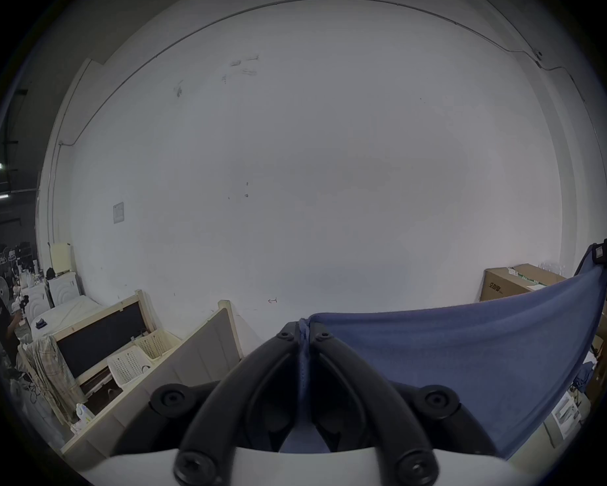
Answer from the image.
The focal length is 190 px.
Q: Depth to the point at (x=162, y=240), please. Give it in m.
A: 0.990m
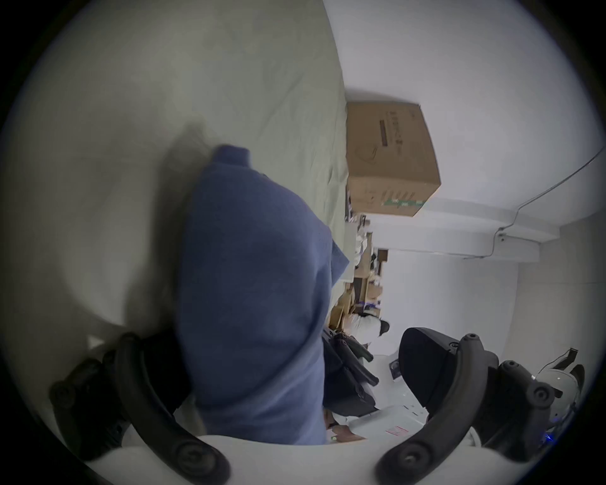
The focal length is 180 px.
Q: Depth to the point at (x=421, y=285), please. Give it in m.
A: 2.678m
